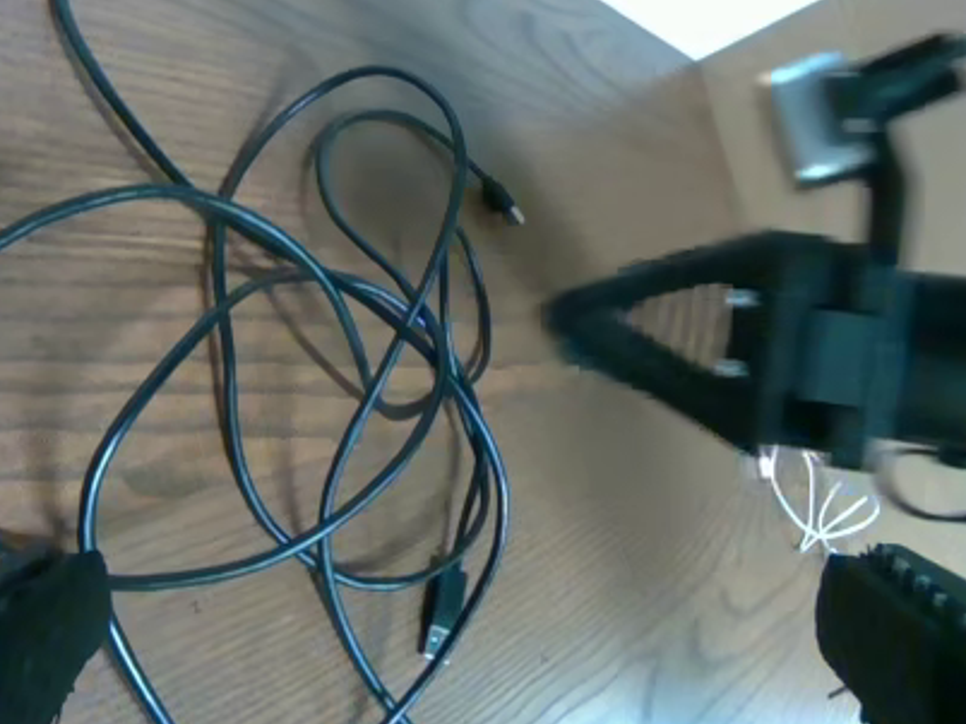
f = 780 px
<question>Where does the small plug seen at (498, 200) sit, left or right, with respect to the gripper?</question>
<answer>right</answer>
<question>gripper pushed 200 millimetres where it points... still short of the small plug seen at (498, 200)? (Y/N)</question>
<answer>Y</answer>
